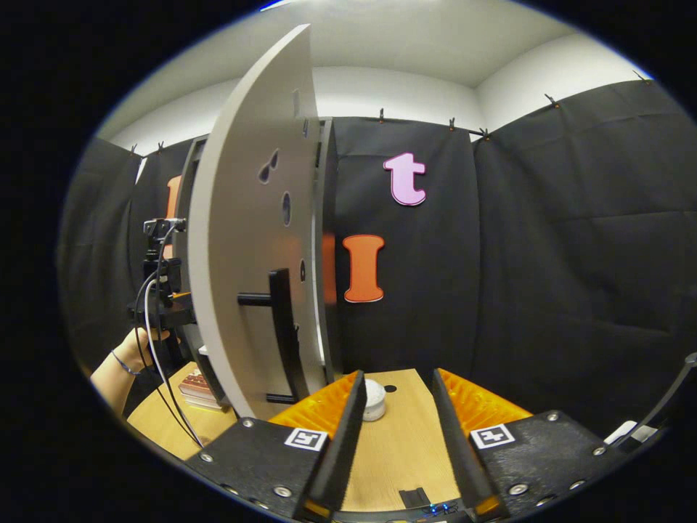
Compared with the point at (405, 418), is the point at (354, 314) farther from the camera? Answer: yes
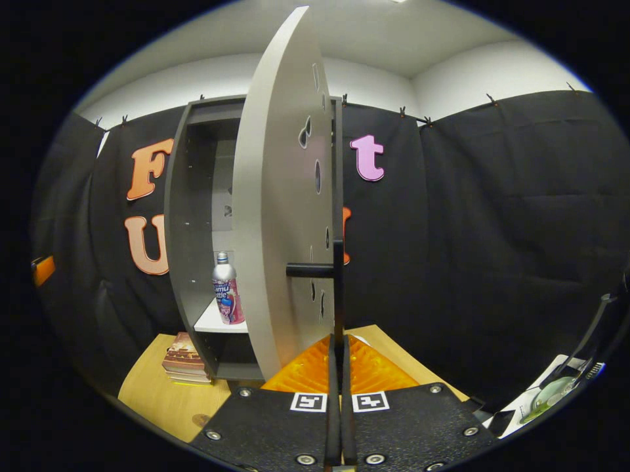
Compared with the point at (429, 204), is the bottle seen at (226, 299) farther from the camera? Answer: no
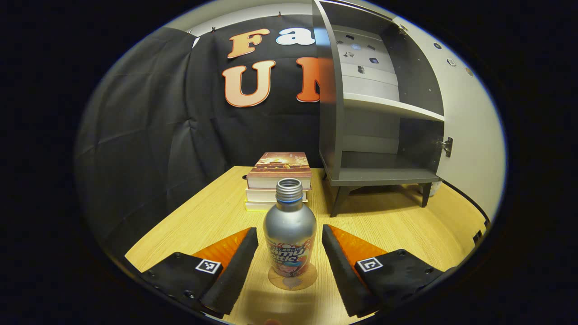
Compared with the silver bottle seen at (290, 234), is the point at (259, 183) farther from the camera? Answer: yes
